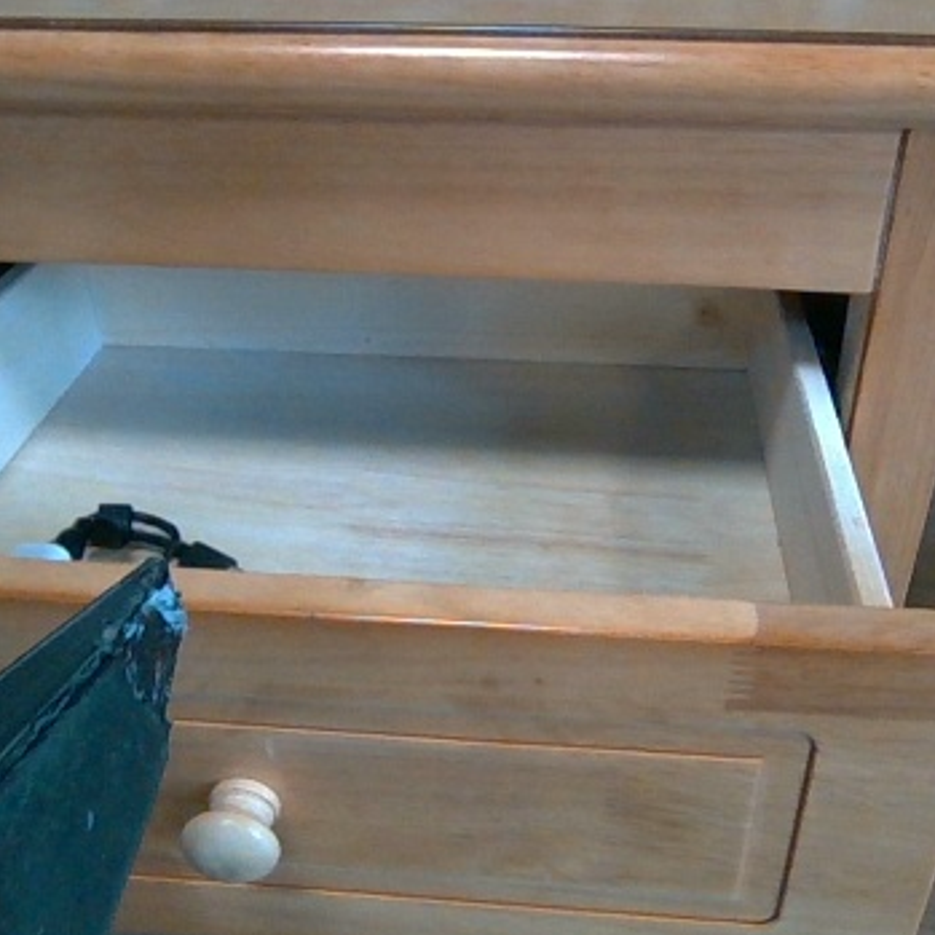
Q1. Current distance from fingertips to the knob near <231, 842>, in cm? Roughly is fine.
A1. 21 centimeters

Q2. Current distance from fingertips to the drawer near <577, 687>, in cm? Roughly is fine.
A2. 16 centimeters

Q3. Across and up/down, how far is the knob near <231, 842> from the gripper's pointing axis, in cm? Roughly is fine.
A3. left 8 centimeters, then down 17 centimeters

